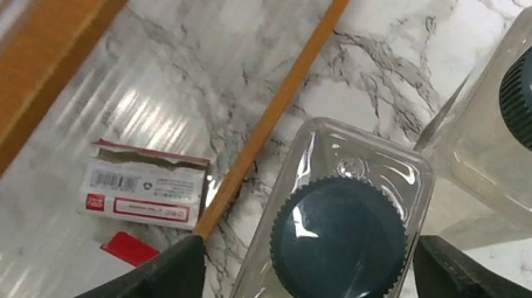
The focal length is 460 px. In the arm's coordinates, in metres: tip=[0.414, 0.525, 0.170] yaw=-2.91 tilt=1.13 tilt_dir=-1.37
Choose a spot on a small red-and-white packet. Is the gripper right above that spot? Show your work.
Small red-and-white packet: at (142, 196)
Spot straight below the gripper: (309, 243)
Error right in the image ≈ -0.093 m
Error up in the image ≈ 0.044 m
Image right, in the arm's axes = (cos(yaw), sin(yaw)) = (cos(-2.91), sin(-2.91)) = (-0.973, -0.230)
Image up, in the arm's axes = (-sin(yaw), cos(yaw)) = (0.230, -0.973)
Move = error right · image right + error up · image up = -0.093 · (-0.973, -0.230) + 0.044 · (0.230, -0.973) = (0.101, -0.021) m
New position = tip + move = (0.414, 0.525) + (0.101, -0.021) = (0.515, 0.504) m
Distance to move = √(0.101² + (-0.021)²) = 0.103 m
Lined up (within 0.02 m)? 0.103 ≥ 0.02, so no
